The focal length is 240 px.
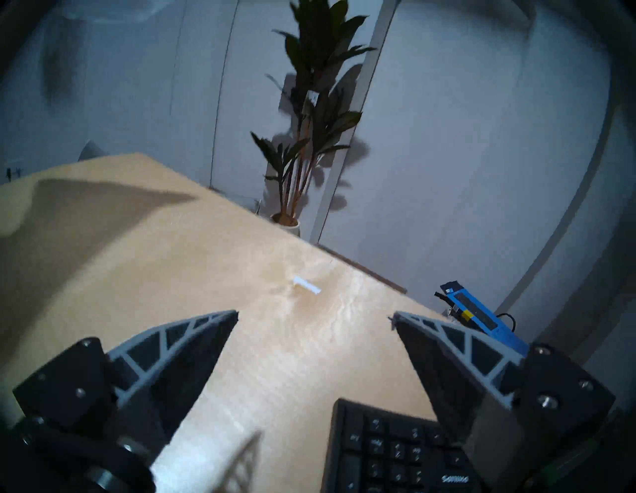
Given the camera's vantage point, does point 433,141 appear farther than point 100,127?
No

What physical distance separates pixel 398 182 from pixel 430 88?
58.1 centimetres

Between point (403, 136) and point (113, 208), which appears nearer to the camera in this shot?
point (113, 208)

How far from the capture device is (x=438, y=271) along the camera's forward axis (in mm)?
1463

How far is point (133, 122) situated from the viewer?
1.776 m

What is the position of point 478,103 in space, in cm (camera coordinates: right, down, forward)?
(90.3, -78.6, 116.9)

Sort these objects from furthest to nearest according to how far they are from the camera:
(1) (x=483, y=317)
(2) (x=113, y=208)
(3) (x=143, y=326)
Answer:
(1) (x=483, y=317) > (2) (x=113, y=208) > (3) (x=143, y=326)

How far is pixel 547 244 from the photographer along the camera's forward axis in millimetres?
1216

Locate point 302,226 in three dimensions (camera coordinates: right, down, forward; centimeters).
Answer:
(-8.8, -14.7, 179.2)

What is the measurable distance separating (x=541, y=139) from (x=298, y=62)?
1284 mm

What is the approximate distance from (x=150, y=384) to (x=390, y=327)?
326mm

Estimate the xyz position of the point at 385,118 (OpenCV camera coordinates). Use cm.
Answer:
(44.1, -79.5, 144.3)

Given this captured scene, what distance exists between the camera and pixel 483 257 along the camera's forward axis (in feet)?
4.244

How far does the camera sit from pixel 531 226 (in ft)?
3.636

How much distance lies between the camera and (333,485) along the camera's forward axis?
0.149m

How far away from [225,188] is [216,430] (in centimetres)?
235.4

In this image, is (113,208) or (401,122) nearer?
(113,208)

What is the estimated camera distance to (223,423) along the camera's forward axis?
187 mm

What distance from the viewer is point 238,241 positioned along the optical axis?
1.353ft

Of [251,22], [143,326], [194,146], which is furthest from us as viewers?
[194,146]

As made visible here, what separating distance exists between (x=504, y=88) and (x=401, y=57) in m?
0.608

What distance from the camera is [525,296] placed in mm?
1374

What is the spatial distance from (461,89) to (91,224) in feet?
5.507
